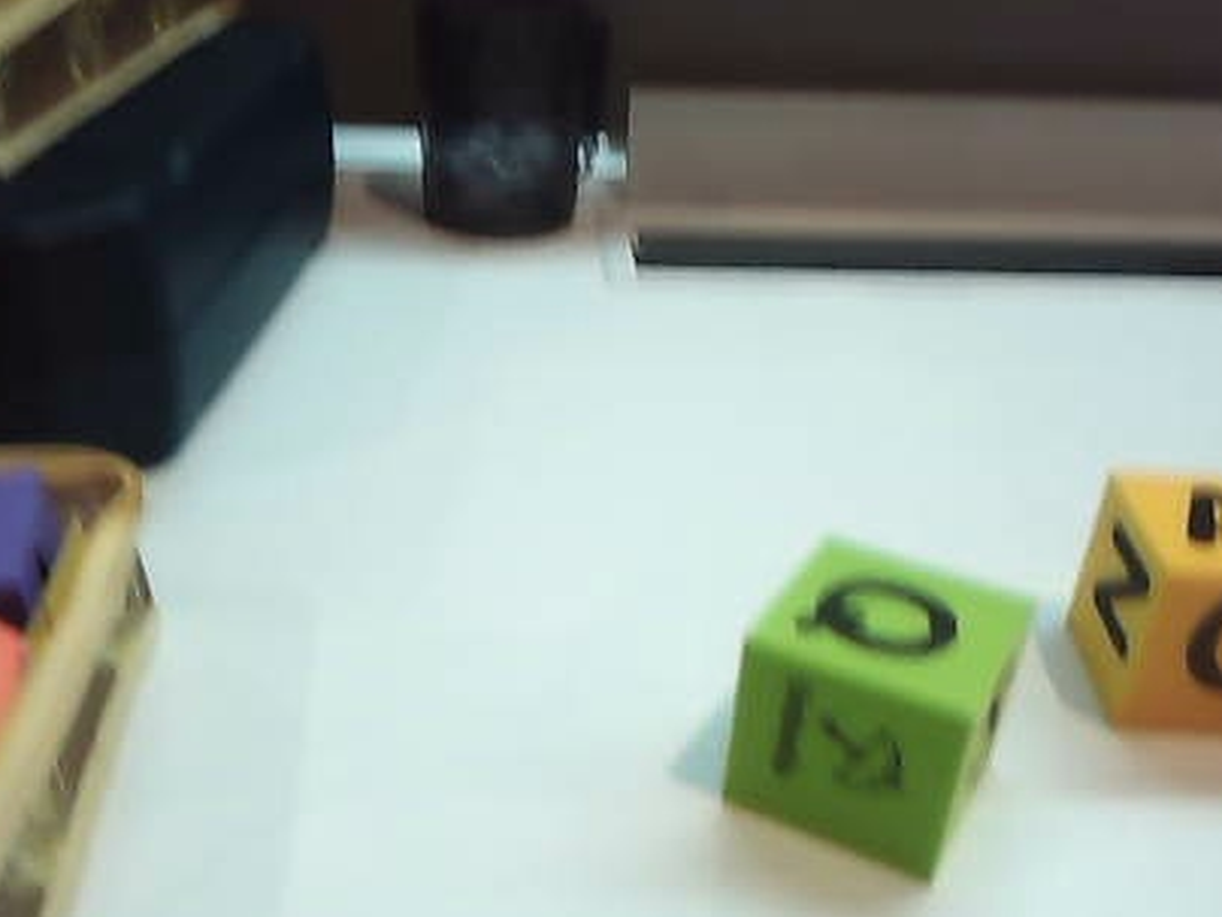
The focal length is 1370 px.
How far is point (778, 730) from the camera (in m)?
0.305
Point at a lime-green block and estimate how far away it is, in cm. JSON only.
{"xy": [875, 700], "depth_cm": 28.8}
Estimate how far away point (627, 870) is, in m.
0.306
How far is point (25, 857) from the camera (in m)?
0.276
